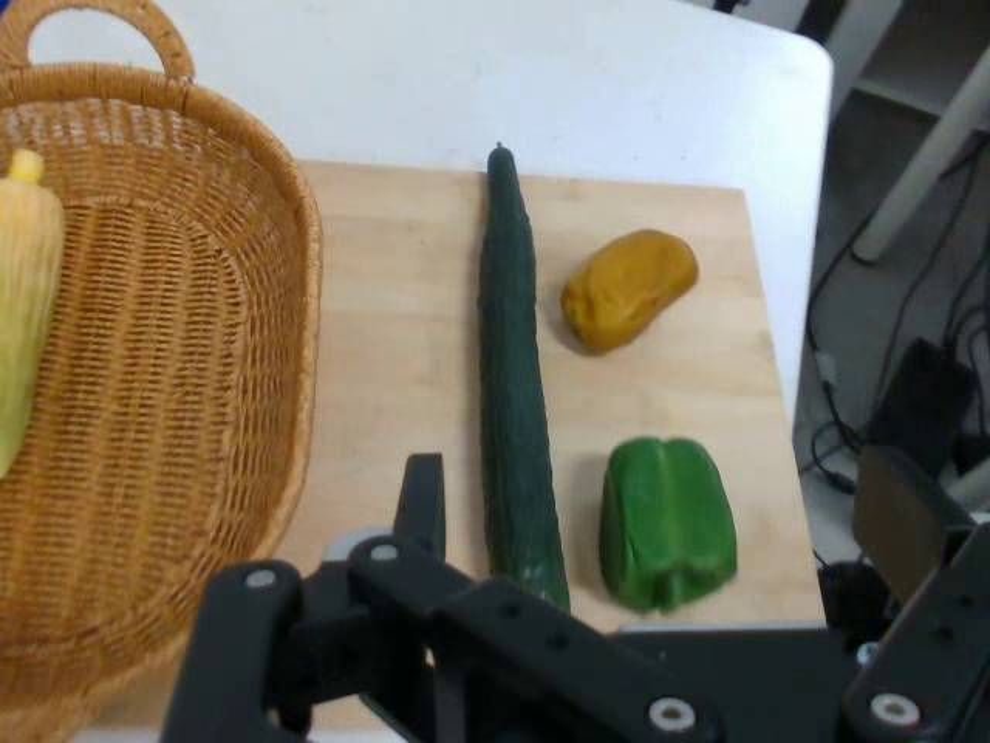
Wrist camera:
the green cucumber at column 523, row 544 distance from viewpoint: 48.1 cm
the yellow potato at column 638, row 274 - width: 5.3 cm
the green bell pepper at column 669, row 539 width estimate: 6.8 cm
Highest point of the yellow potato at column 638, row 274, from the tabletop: 5.4 cm
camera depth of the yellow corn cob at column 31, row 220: 51.1 cm
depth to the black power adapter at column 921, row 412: 129.2 cm
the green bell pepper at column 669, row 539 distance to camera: 46.8 cm
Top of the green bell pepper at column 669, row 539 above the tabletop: 6.4 cm
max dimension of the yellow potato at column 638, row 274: 8.9 cm
